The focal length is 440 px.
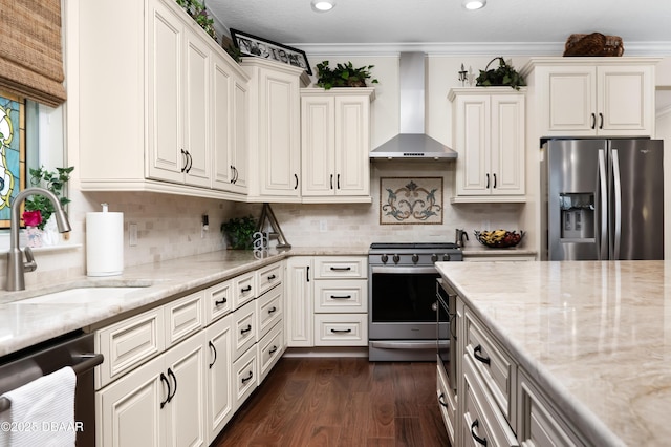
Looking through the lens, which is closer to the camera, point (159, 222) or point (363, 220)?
point (159, 222)

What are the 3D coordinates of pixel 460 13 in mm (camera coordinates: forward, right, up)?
(3482, 1001, 1679)

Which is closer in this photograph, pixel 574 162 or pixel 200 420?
pixel 200 420

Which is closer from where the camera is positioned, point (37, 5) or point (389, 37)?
point (37, 5)

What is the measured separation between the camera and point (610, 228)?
11.1ft

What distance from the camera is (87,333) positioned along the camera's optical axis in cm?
124

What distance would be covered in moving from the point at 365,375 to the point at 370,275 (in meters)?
0.77

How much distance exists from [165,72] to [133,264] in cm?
105

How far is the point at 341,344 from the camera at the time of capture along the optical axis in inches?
144

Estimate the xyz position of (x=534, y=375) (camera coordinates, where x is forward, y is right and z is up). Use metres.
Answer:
(0.78, 0.36, -0.27)

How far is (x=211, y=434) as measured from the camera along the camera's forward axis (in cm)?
210

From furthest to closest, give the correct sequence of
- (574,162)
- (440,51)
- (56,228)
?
(440,51)
(574,162)
(56,228)

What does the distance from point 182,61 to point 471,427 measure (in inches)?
87.5

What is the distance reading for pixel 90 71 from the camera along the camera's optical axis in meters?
2.02

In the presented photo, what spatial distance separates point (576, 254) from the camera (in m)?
3.39

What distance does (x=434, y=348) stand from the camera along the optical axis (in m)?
3.55

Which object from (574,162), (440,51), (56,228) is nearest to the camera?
(56,228)

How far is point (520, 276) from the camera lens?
1.86m

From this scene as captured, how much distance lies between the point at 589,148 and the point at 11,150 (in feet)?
12.1

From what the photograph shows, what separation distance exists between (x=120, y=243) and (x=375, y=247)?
7.25ft

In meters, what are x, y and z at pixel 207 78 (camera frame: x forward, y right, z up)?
(2.69, -0.79, 0.90)

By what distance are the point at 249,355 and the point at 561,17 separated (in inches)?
139

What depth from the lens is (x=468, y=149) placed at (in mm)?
3900
